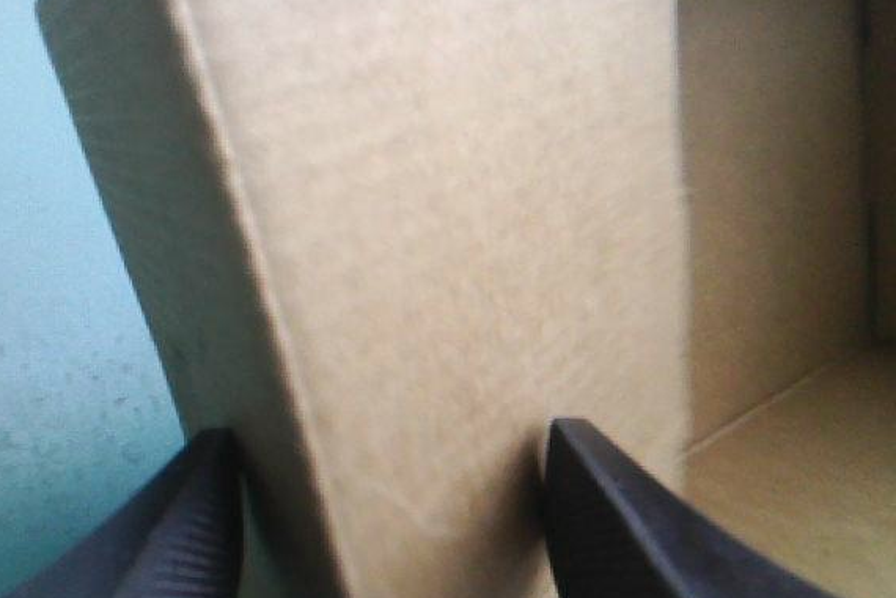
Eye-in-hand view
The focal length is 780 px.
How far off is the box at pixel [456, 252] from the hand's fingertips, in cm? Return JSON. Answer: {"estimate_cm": 3.9}
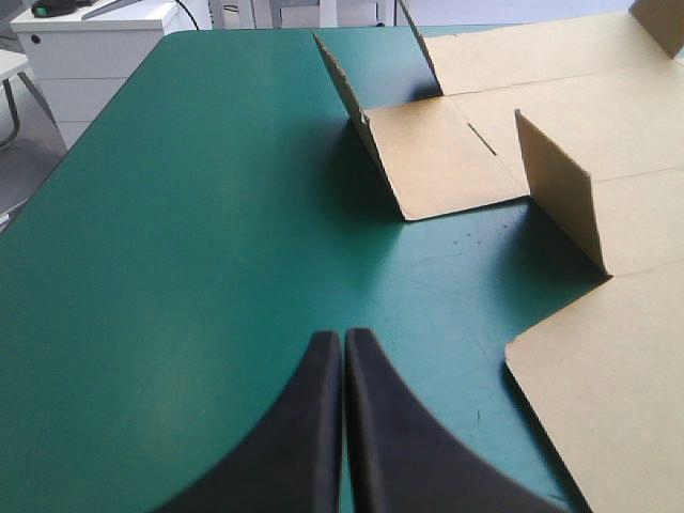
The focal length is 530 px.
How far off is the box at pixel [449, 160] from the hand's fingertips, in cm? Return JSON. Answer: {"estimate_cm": 37.1}
